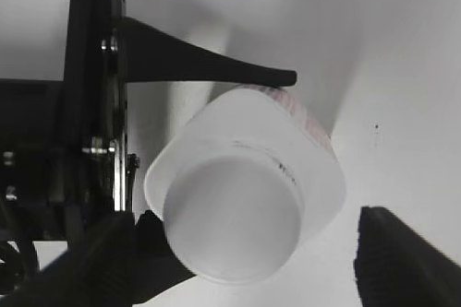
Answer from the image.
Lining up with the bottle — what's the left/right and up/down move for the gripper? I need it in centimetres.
left: 0.0; up: 1.5
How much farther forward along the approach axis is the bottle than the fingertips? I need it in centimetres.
0.5
